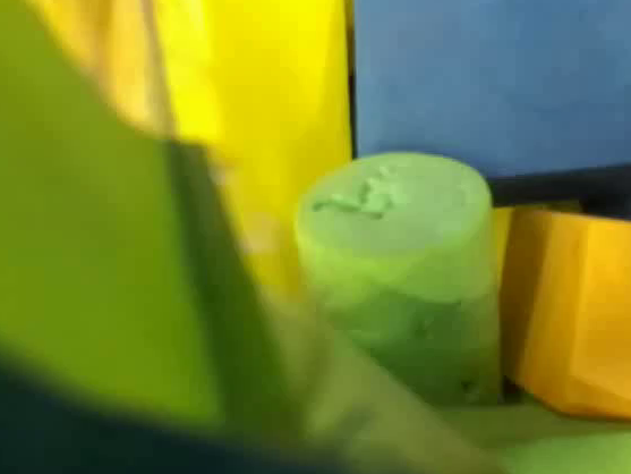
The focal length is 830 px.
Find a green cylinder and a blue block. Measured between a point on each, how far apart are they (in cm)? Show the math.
Green cylinder: pixel (392, 228), depth ≈ 16.0 cm
Blue block: pixel (543, 69), depth ≈ 18.3 cm
Offset in the image plane ≈ 4.9 cm
Depth offset = 18.3 - 16.0 = 2.3 cm
Straight-line distance = sqrt(offset in the image plane^2 + depth offset^2) = sqrt(4.9^2 + 2.3^2) = 5.4 cm
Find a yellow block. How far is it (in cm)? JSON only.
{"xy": [613, 281], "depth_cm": 16.3}
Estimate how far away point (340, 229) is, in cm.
16.1
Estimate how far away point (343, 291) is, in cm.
15.9
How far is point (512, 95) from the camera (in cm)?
18.4
